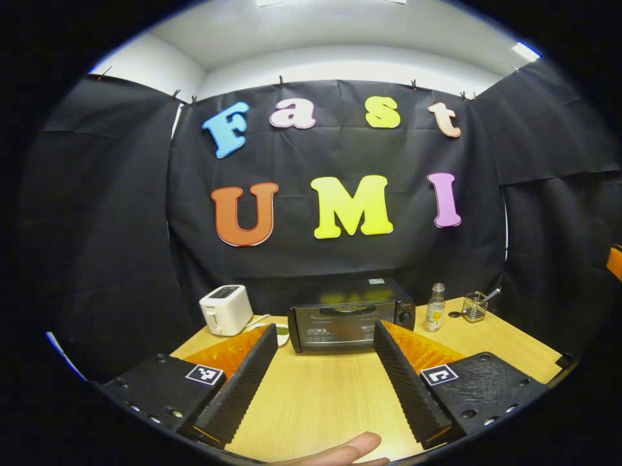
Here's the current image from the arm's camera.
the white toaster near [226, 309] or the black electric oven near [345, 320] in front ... the black electric oven
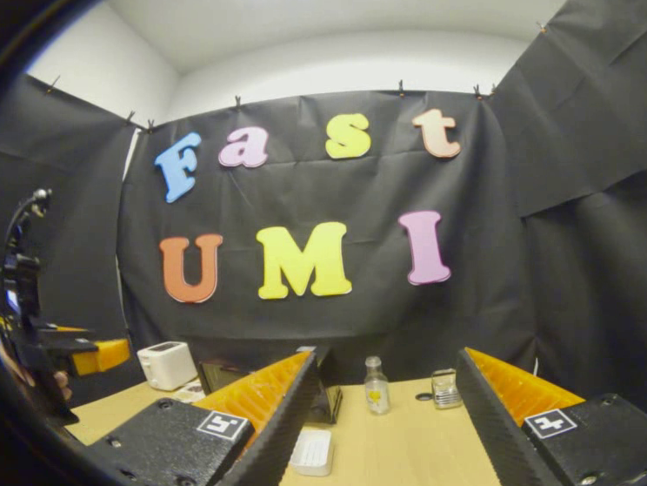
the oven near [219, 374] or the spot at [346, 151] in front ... the oven near [219, 374]
